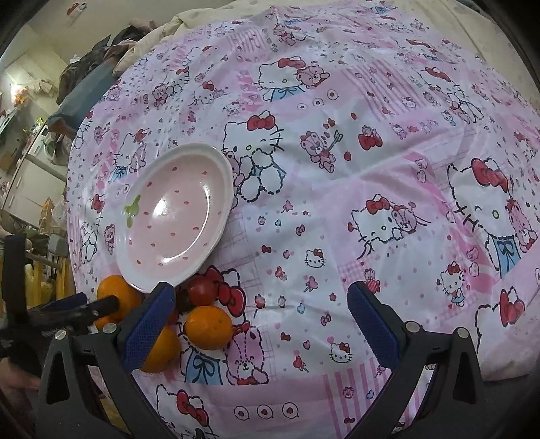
### how far away is the spot at pixel 289,359 from the spot at pixel 182,289
Use mm.
130 mm

### Could you estimate how much farther the spot at pixel 257,327 is from the camera than the spot at pixel 289,359, in mm?
25 mm

### Estimate how far from the lens the spot at pixel 306,129 is. Use mm.
219 mm

### depth of the spot at pixel 317,150
Use mm.
212 mm

### Report the depth value at the spot at pixel 226,295. Use mm.
195 mm

### please estimate depth for the spot at pixel 182,289
Use mm.
204 mm

### From the camera, how far is the spot at pixel 174,252, in mm?
233 mm

